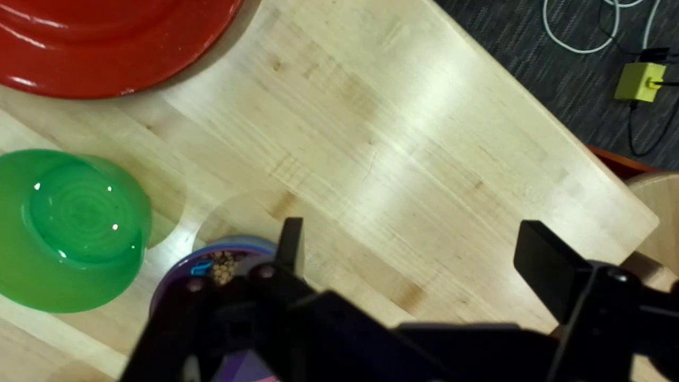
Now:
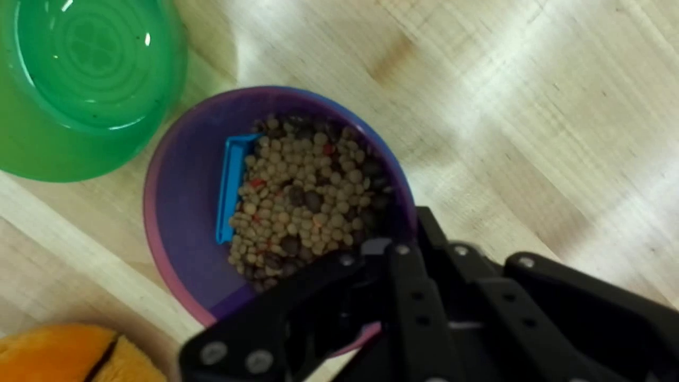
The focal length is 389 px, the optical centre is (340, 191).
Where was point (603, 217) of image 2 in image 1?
[430, 285]
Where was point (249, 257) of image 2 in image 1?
hidden
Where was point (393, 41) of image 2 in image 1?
[283, 195]
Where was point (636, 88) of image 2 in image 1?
[432, 210]
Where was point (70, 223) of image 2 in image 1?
[70, 326]
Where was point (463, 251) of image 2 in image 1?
on the gripper
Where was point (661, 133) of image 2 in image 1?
[452, 234]
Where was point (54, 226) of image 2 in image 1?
[59, 329]
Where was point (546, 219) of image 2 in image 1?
[395, 290]
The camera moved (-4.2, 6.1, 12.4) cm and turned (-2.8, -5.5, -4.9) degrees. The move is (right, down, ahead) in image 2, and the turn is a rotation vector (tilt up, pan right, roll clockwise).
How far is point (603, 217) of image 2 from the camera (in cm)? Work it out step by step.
In image 1: (430, 285)
Lens distortion: small
Without the rotation = (430, 285) rotated by (2.8, 5.5, 4.9) degrees = (461, 276)
Parallax in x = 461 - 603 = -142 px
Pixels from centre = 461 - 340 = 121 px
Depth = (focal length * move right - pixels from centre * move ahead) / parallax = (389 * (-4.2) - 121 * 12.4) / (-142) = (-1633.8 - 1500.4) / (-142) = -3134.2 / (-142) = 22.1 cm
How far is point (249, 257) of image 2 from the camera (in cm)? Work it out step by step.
In image 1: hidden, so can't triangulate
Depth: about 19.7 cm
